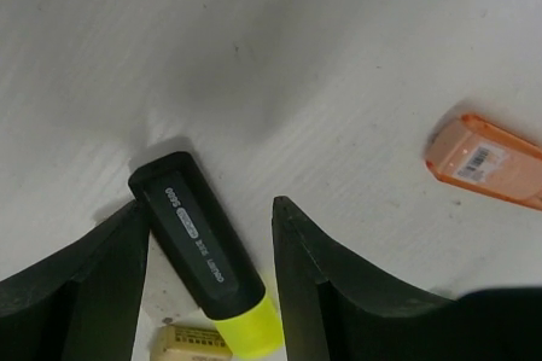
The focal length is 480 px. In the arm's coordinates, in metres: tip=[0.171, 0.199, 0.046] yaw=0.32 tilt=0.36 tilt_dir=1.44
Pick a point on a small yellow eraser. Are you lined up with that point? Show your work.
Small yellow eraser: at (185, 354)
Going straight down, the gripper lands at: (202, 174)
Error right in the picture: about -0.012 m
Error up in the picture: about -0.091 m
Picture right, in the arm's axes = (cos(yaw), sin(yaw)) = (cos(0.32), sin(0.32)) = (0.949, 0.315)
Picture up, in the arm's axes = (-sin(yaw), cos(yaw)) = (-0.315, 0.949)
Move = error right * picture right + error up * picture up = -0.012 * (0.949, 0.315) + (-0.091) * (-0.315, 0.949) = (0.017, -0.090) m
Target = tip + move = (0.171, 0.199) + (0.017, -0.090) = (0.188, 0.109) m
Distance to move = sqrt(0.017^2 + (-0.090)^2) = 0.092 m
Lined up (within 0.02 m)? 0.092 >= 0.02, so no
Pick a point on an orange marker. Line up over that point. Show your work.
Orange marker: at (475, 156)
Going straight down, the gripper lands at: (202, 174)
Error right in the picture: about 0.096 m
Error up in the picture: about 0.002 m
Picture right, in the arm's axes = (cos(yaw), sin(yaw)) = (cos(0.32), sin(0.32)) = (0.949, 0.315)
Picture up, in the arm's axes = (-sin(yaw), cos(yaw)) = (-0.315, 0.949)
Move = error right * picture right + error up * picture up = 0.096 * (0.949, 0.315) + 0.002 * (-0.315, 0.949) = (0.090, 0.032) m
Target = tip + move = (0.171, 0.199) + (0.090, 0.032) = (0.261, 0.231) m
Distance to move = sqrt(0.090^2 + 0.032^2) = 0.096 m
Lined up before the move (within 0.02 m)? 0.096 >= 0.02, so no
